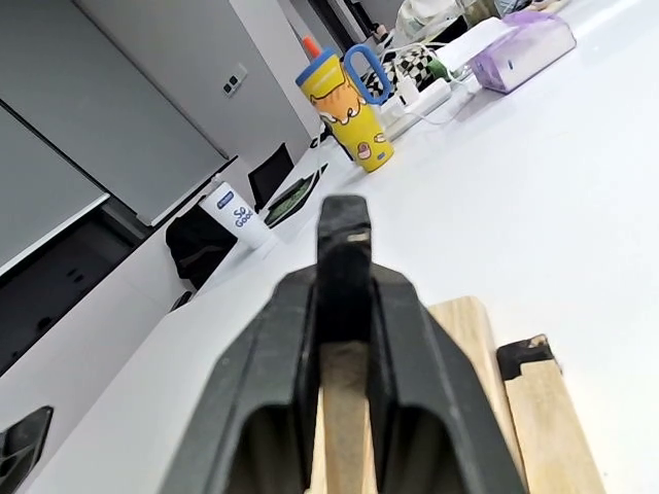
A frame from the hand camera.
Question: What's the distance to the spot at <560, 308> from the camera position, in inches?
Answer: 6.7 inches

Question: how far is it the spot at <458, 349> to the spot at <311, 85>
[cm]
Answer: 55.6 centimetres

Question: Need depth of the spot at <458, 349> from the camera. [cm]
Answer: 6.4 centimetres

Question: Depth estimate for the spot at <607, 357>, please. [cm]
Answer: 14.1 centimetres

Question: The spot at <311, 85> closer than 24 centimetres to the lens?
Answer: no

